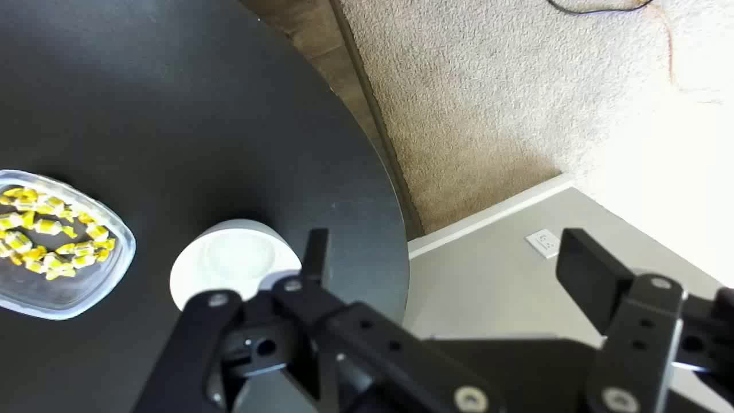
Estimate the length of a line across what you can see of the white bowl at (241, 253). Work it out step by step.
Real size ~ 15.5 cm
Edges: (171, 294), (279, 236)
Apparent size = sqrt((279 - 171)**2 + (294 - 236)**2) = 123 px
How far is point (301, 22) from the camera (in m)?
1.015
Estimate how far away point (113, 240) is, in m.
0.552
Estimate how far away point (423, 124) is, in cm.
119.2
